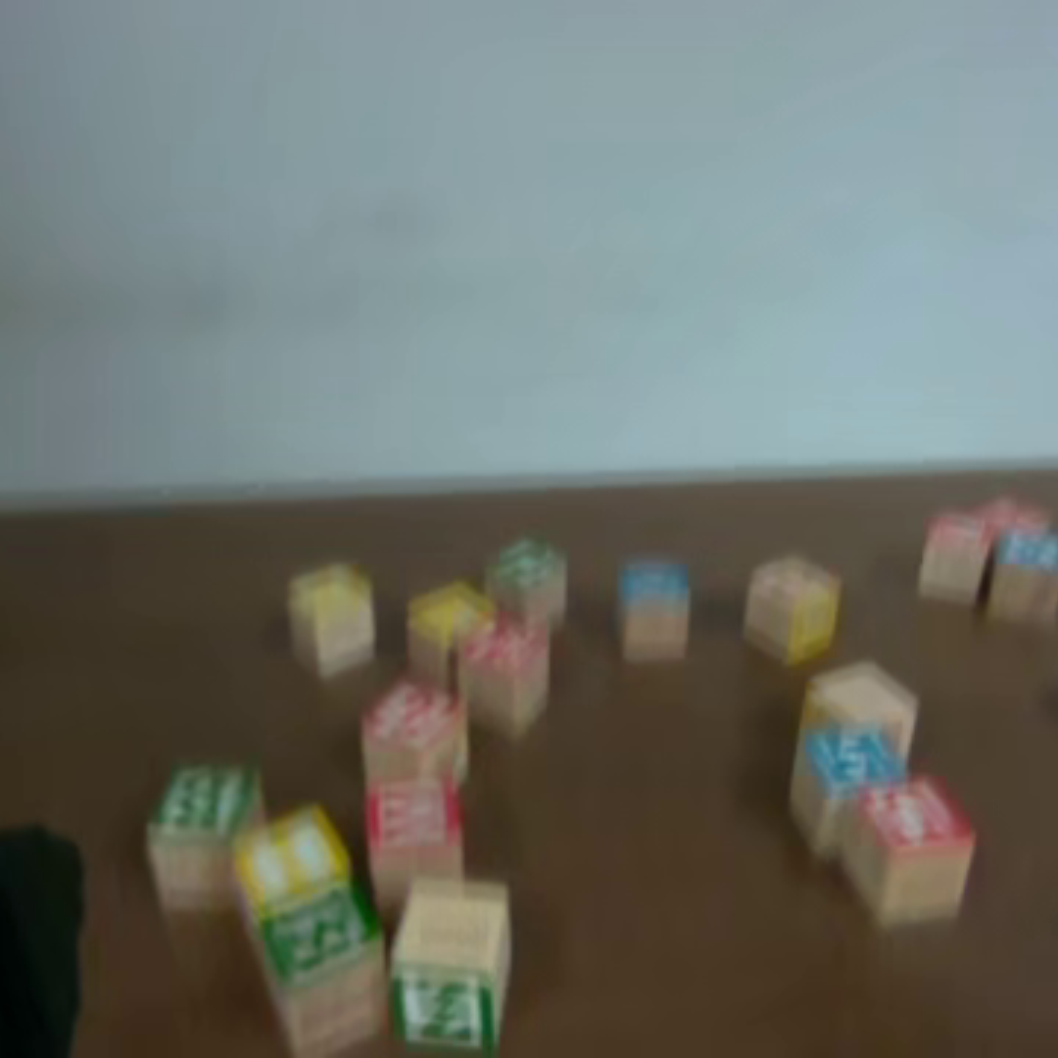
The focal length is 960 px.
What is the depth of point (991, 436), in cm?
64.8
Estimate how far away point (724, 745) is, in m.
0.398
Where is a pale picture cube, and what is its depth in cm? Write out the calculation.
Pixel: (844, 762)
Edge pixels: (797, 821), (879, 733)
Size in the image = √((879 - 797)² + (821 - 733)²) = 120 px
Physical size ≈ 4.4 cm
Distance = focal length · physical size / size in the image = 960 · 4.4 / 120 = 35.2 cm
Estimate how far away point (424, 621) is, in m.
0.432
